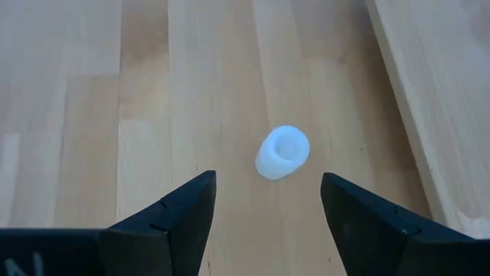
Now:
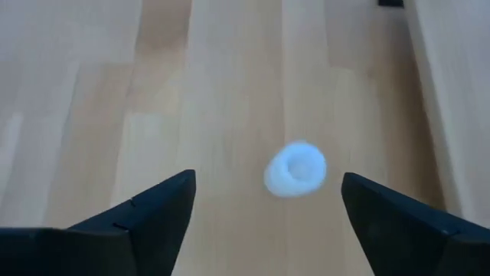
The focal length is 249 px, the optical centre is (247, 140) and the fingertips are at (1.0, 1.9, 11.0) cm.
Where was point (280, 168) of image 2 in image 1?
[269, 151]
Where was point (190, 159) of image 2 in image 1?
[185, 157]
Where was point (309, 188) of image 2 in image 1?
[297, 165]
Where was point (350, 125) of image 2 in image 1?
[327, 109]
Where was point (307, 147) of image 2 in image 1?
[290, 129]
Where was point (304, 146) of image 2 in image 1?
[287, 129]
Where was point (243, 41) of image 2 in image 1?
[220, 41]
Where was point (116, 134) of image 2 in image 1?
[112, 142]
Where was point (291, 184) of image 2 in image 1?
[280, 164]
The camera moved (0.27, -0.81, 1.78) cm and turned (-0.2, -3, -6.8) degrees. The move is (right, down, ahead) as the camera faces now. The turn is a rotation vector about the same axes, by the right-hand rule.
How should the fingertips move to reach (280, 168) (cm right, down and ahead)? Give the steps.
Same point in image 1: (269, 151)
Lens distortion: small
With the camera's turn undone = (269, 151) rotated by (0.2, 3, 6.8) degrees = (281, 154)
Parallax in y = 154 - 168 = -14 px
Pixels from centre = 154 - 140 = 14 px
Depth = (focal length * move down - pixels from centre * move ahead) / parallax = (249 * (-0.81) - 14 * 1.78) / (-14) = (-201.69 - 24.92) / (-14) = -226.61 / (-14) = 16.2 cm
Right of the camera = (x - centre x) * depth / focal length = (280 - 247) * 16.2 / 249 = 2.1 cm
Down from the camera = (y - centre y) * depth / focal length = (168 - 140) * 16.2 / 249 = 1.8 cm
Offset = (right, down, depth) - fingertips = (2.1, 1.8, 16.2) - (1.0, 1.9, 11.0) = (1.1, -0.1, 5.2) cm
Would the fingertips close on that exact spot? no
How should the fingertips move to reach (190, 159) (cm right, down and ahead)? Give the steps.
Same point in image 1: (185, 157)
Lens distortion: small
With the camera's turn undone = (185, 157) rotated by (0.2, 3, 6.8) degrees = (197, 149)
Parallax in y = 149 - 159 = -10 px
Pixels from centre = 149 - 140 = 9 px
Depth = (focal length * move down - pixels from centre * move ahead) / parallax = (249 * (-0.81) - 9 * 1.78) / (-10) = (-201.69 - 16.02) / (-10) = -217.71 / (-10) = 21.8 cm
Right of the camera = (x - centre x) * depth / focal length = (190 - 247) * 21.8 / 249 = -5.0 cm
Down from the camera = (y - centre y) * depth / focal length = (159 - 140) * 21.8 / 249 = 1.7 cm
Offset = (right, down, depth) - fingertips = (-5.0, 1.7, 21.8) - (1.0, 1.9, 11.0) = (-6.0, -0.2, 10.8) cm
Would the fingertips close on that exact spot? no
